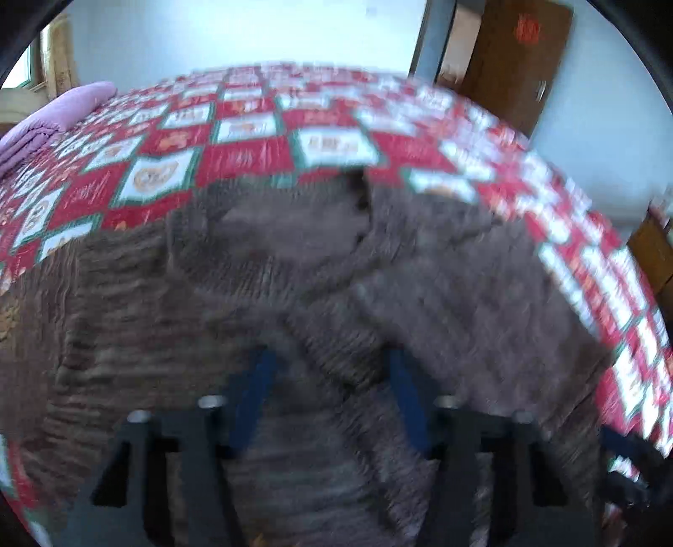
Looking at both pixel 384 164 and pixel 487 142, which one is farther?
pixel 487 142

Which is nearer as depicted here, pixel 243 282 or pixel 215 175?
pixel 243 282

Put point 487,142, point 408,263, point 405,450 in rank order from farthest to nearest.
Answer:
point 487,142 > point 408,263 > point 405,450

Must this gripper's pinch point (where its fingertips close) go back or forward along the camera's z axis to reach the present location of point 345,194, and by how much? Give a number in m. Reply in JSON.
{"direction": "forward", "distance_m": 0.058}

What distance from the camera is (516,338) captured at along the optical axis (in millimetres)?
128

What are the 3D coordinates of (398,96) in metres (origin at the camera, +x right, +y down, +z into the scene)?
(0.164, -0.450, 0.471)

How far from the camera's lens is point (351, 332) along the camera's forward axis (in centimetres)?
12.6

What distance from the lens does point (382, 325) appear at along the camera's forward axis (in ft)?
0.418

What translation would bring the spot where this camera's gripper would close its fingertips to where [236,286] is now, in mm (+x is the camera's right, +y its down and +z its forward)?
(-50, -35, 4)

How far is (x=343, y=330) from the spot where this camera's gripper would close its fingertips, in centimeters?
1.6

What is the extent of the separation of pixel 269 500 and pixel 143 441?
2.40 inches

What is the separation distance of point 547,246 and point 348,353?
0.275 metres

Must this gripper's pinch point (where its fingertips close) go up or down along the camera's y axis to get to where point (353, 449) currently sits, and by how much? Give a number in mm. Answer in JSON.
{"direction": "down", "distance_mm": 36}

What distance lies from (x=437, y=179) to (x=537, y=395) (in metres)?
0.220

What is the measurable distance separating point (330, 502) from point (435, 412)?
0.203 feet

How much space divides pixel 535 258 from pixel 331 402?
0.216 metres

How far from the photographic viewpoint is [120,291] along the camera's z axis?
12.4cm

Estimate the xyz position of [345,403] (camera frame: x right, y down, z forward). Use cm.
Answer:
(0.8, 5.3, 10.8)

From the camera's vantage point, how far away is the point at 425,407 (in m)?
0.075

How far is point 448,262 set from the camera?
0.154 m

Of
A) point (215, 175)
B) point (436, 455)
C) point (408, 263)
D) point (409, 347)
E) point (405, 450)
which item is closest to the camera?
point (436, 455)

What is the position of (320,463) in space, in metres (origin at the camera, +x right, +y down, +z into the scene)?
(-0.004, 0.075, 0.091)

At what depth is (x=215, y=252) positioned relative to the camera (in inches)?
5.80

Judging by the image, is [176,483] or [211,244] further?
[211,244]

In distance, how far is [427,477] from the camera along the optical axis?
8.8 centimetres

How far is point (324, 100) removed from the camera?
36.1cm

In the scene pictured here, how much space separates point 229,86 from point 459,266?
1.950 feet
